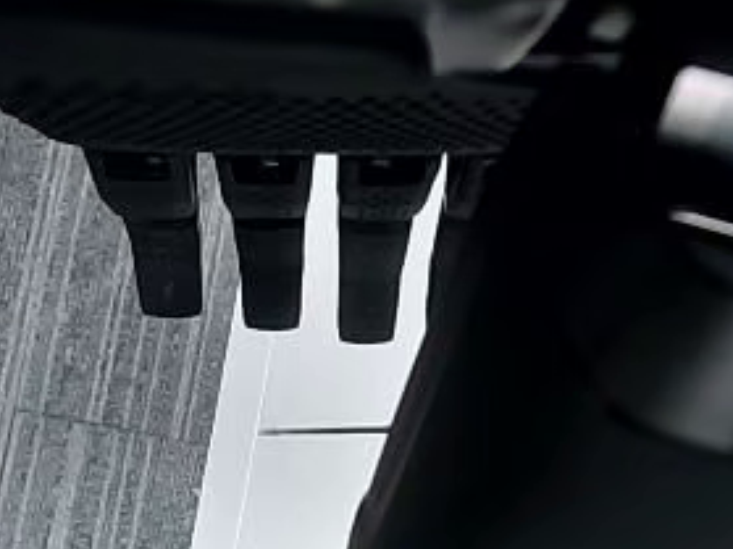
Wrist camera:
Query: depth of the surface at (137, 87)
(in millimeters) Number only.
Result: 63
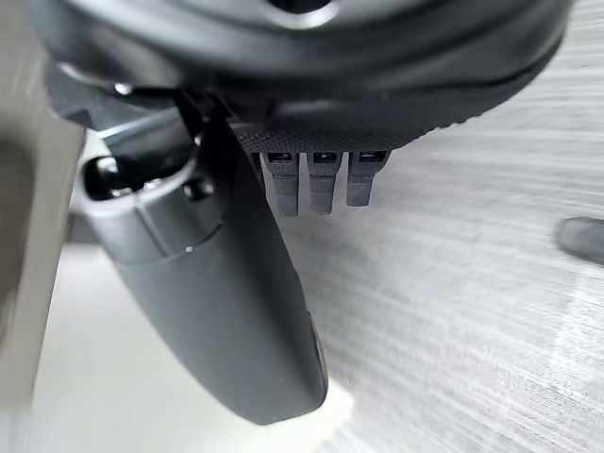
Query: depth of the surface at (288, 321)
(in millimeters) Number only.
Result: 66
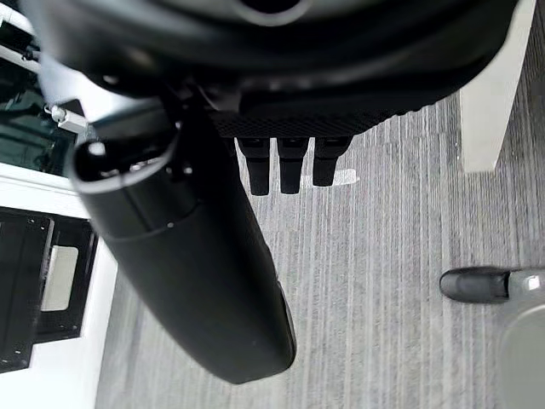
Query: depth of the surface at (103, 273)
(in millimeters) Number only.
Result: 1280
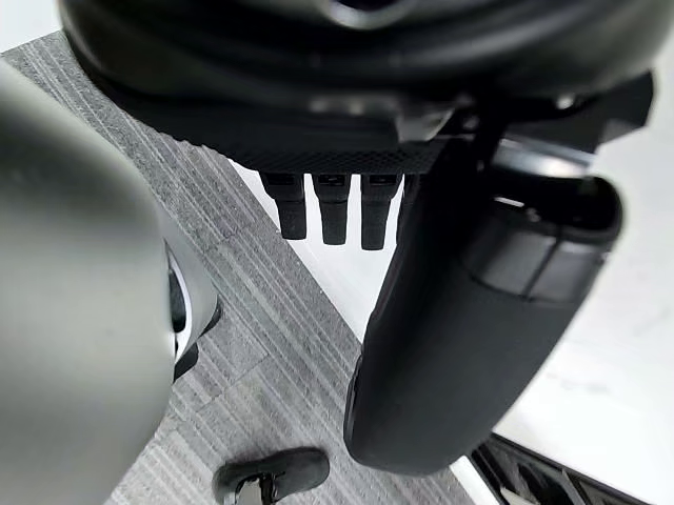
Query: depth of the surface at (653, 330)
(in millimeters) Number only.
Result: 150
